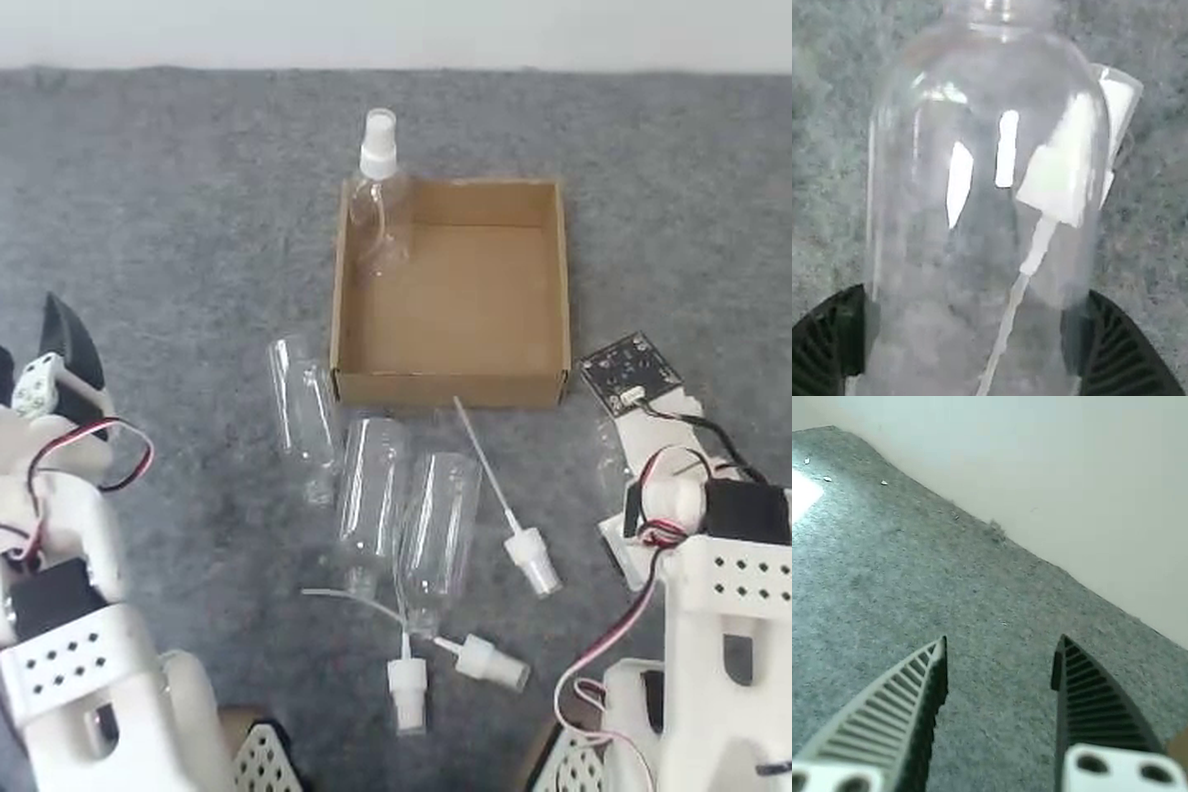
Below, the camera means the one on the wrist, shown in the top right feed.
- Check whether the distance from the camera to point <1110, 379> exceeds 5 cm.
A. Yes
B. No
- A
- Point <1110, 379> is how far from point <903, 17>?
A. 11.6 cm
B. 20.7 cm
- A
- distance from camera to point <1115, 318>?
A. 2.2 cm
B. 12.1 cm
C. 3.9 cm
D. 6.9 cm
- B
